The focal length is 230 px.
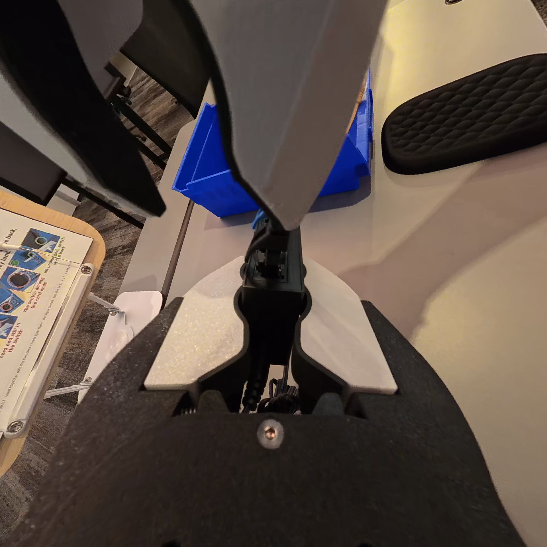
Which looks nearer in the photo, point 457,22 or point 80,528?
point 80,528

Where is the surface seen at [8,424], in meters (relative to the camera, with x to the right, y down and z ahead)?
(-0.290, 0.165, 0.251)

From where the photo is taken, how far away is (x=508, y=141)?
24.3cm

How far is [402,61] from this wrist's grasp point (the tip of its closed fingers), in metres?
0.466

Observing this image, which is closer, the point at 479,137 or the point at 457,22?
the point at 479,137

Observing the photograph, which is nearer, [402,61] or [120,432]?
[120,432]

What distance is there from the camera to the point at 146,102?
12.065 feet

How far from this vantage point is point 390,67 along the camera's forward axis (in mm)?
387

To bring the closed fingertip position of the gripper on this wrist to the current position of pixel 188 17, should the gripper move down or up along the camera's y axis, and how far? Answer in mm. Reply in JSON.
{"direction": "up", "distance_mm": 21}

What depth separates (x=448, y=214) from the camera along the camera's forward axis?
0.257 meters

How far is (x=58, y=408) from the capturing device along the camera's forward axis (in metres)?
1.740

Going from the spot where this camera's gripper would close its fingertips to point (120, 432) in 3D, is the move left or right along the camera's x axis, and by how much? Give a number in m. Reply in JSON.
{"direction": "left", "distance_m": 0.034}

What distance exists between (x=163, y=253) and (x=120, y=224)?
2.403 metres

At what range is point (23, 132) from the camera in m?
0.045

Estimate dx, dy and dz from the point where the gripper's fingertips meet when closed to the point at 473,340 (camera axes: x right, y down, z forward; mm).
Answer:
(180, 68, 63)

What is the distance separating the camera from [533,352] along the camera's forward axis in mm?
186

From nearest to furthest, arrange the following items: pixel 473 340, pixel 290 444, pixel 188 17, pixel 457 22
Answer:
pixel 188 17 → pixel 290 444 → pixel 473 340 → pixel 457 22

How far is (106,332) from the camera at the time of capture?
482 mm

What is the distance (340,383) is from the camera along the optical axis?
0.064m

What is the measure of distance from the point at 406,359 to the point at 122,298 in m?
0.575

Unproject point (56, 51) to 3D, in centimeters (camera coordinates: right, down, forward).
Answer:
(-3.9, -4.0, 4.1)

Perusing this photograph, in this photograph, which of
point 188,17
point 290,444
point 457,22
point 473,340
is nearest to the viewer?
point 188,17

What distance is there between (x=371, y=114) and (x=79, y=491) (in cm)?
42.5

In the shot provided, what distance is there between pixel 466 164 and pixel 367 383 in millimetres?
326

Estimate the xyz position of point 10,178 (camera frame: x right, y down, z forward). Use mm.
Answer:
(-831, -299, 725)

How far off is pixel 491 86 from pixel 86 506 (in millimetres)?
452

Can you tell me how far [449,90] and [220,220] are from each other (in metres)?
0.388
